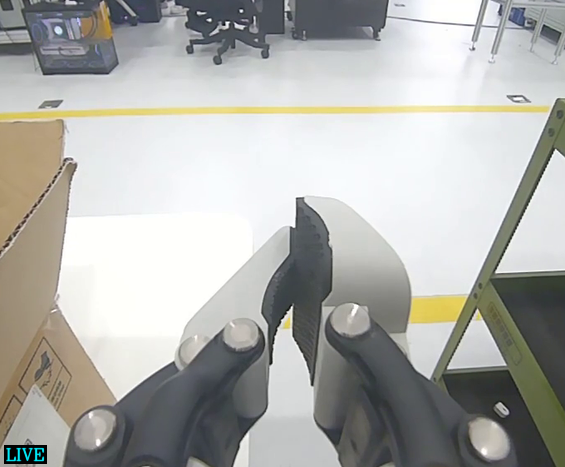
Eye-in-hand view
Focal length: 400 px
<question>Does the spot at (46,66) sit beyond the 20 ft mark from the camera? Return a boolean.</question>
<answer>false</answer>
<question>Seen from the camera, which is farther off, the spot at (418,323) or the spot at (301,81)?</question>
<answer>the spot at (301,81)</answer>
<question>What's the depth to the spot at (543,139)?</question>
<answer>approx. 1.7 ft</answer>
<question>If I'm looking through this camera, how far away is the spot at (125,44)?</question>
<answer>approx. 10.5 ft</answer>
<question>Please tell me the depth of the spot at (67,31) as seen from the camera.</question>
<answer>approx. 8.7 ft</answer>
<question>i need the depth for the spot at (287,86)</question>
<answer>approx. 8.3 ft</answer>
